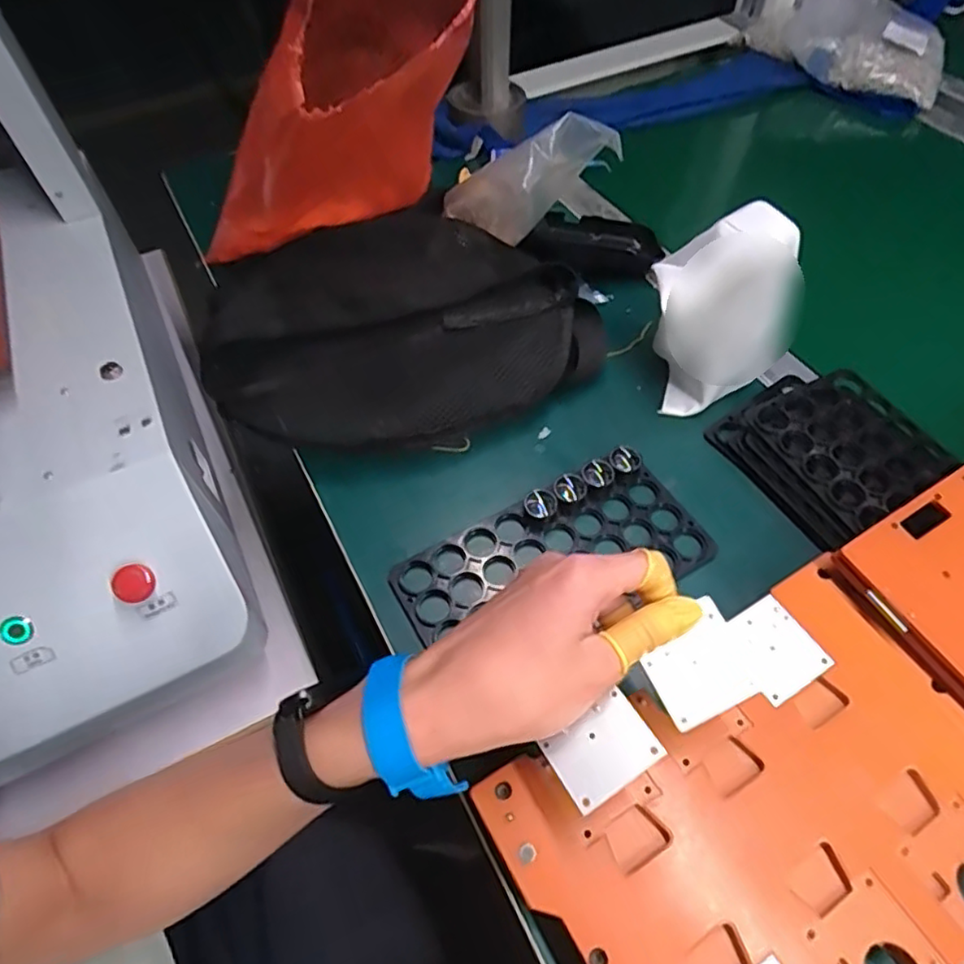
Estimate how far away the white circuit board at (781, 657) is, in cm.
33.6
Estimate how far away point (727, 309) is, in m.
0.402
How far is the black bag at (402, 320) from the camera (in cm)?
49.8
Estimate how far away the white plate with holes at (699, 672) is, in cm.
28.9
